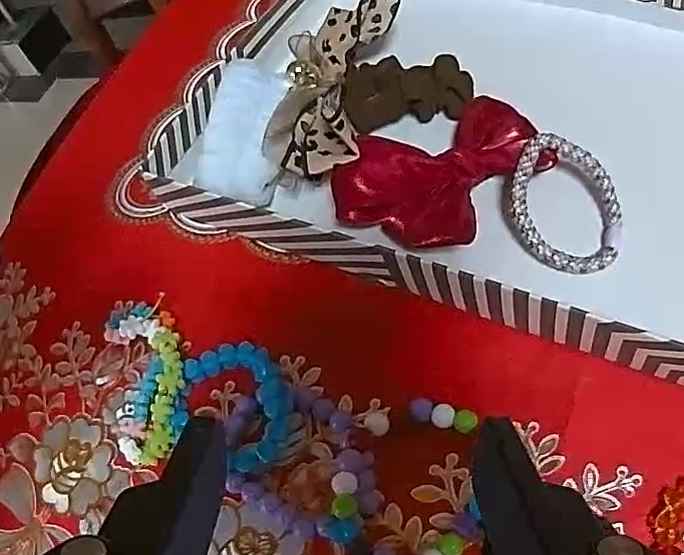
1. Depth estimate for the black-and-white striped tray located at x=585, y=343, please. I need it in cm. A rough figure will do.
Roughly 23 cm from the viewpoint.
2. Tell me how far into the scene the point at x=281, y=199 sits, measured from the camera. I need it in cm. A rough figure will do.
Around 31 cm.
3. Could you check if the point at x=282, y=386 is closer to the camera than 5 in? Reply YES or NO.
NO
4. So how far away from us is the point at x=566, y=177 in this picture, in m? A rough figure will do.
Looks like 0.28 m.
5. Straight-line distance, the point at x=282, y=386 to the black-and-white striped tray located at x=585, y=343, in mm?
~123 mm
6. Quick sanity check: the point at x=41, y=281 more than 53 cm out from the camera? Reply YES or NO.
NO
